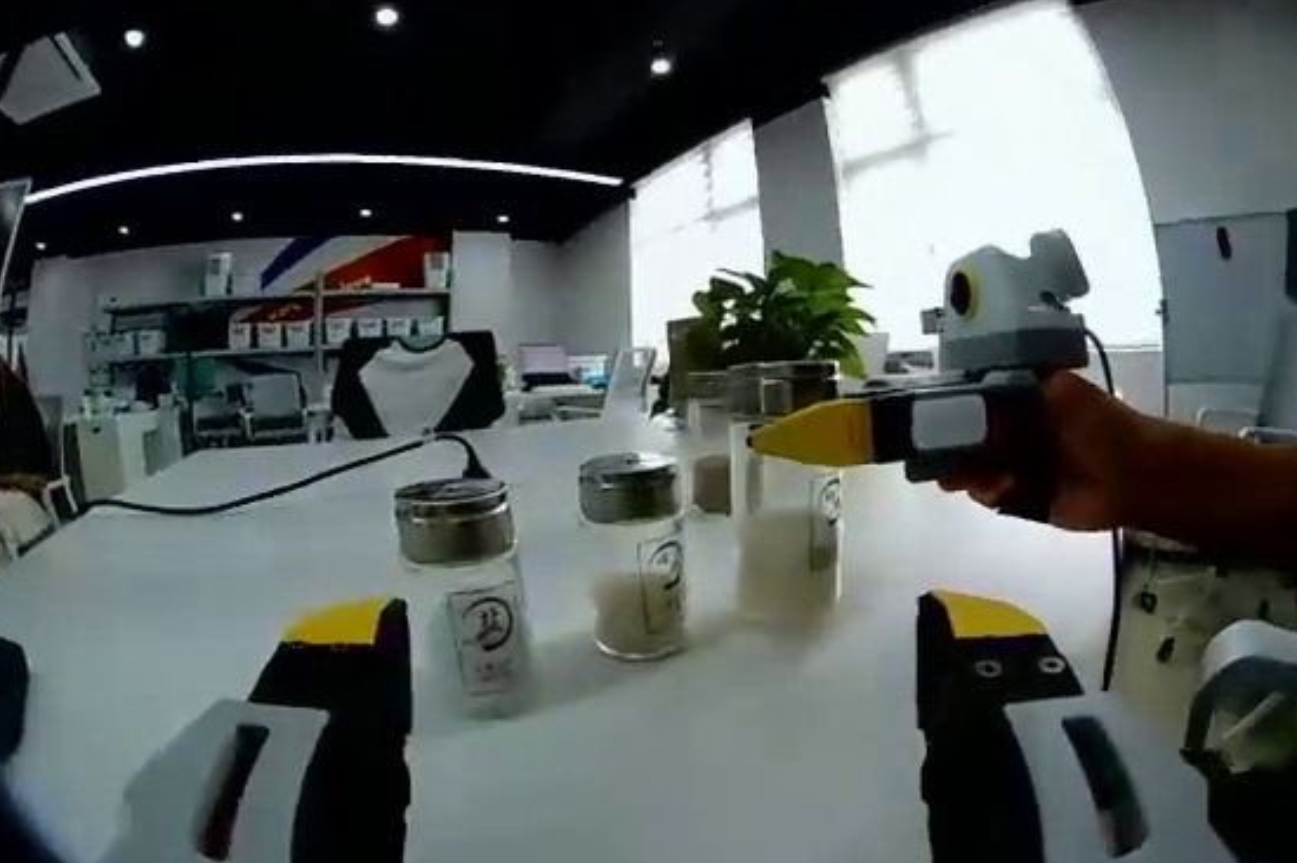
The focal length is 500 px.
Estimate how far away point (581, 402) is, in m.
2.924
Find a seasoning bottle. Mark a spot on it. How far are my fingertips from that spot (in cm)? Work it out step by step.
Where the fingertips would meet: at (657, 577), depth ~ 12.4 cm
Seasoning bottle: at (628, 489), depth ~ 19.9 cm
Forward = object depth - fingertip depth = 19.9 - 12.4 = 7.5 cm
Right of the fingertips ~ -1.3 cm
Down from the fingertips ~ -0.8 cm
Total distance = sqrt(forward**2 + right**2 + down**2) = sqrt(7.5**2 + (-1.3)**2 + (-0.8)**2) = 7.7 cm
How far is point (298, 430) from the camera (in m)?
3.346
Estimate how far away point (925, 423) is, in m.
0.178
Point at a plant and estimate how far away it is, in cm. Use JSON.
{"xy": [795, 312], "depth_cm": 96.2}
